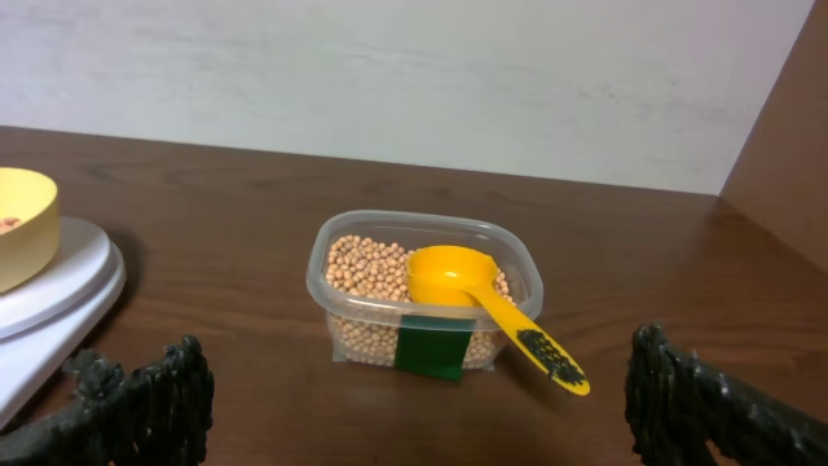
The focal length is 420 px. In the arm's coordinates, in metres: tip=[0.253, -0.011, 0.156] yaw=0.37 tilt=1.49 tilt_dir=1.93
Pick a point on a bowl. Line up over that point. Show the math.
Bowl: pixel (30, 244)
Where the gripper would land: below the image
Gap right in the image ≈ -0.234 m
Gap up in the image ≈ 0.158 m
Image right, in the arm's axes = (cos(yaw), sin(yaw)) = (cos(0.37), sin(0.37)) = (0.932, 0.362)
Image up, in the arm's axes = (-sin(yaw), cos(yaw)) = (-0.362, 0.932)
Move = gap right * image right + gap up * image up = -0.234 * (0.932, 0.362) + 0.158 * (-0.362, 0.932) = (-0.275, 0.063) m
Goal = tip + move = (0.253, -0.011) + (-0.275, 0.063) = (-0.022, 0.052) m
Length of the move = sqrt((-0.275)^2 + 0.063^2) = 0.282 m
Already lined up (within 0.02 m)? 0.282 >= 0.02, so no
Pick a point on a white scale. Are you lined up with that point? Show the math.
White scale: pixel (56, 306)
Where the gripper would land: below the image
Gap right in the image ≈ -0.218 m
Gap up in the image ≈ 0.143 m
Image right, in the arm's axes = (cos(yaw), sin(yaw)) = (cos(0.37), sin(0.37)) = (0.932, 0.362)
Image up, in the arm's axes = (-sin(yaw), cos(yaw)) = (-0.362, 0.932)
Move = gap right * image right + gap up * image up = -0.218 * (0.932, 0.362) + 0.143 * (-0.362, 0.932) = (-0.255, 0.054) m
Goal = tip + move = (0.253, -0.011) + (-0.255, 0.054) = (-0.002, 0.043) m
Length of the move = sqrt((-0.255)^2 + 0.054^2) = 0.261 m
Lined up (within 0.02 m)? 0.261 >= 0.02, so no
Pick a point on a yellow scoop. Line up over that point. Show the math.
Yellow scoop: pixel (453, 272)
Where the gripper would land: below the image
Gap right in the image ≈ 0.039 m
Gap up in the image ≈ 0.181 m
Image right, in the arm's axes = (cos(yaw), sin(yaw)) = (cos(0.37), sin(0.37)) = (0.932, 0.362)
Image up, in the arm's axes = (-sin(yaw), cos(yaw)) = (-0.362, 0.932)
Move = gap right * image right + gap up * image up = 0.039 * (0.932, 0.362) + 0.181 * (-0.362, 0.932) = (-0.029, 0.183) m
Goal = tip + move = (0.253, -0.011) + (-0.029, 0.183) = (0.224, 0.172) m
Length of the move = sqrt((-0.029)^2 + 0.183^2) = 0.185 m
Already lined up (within 0.02 m)? 0.185 >= 0.02, so no
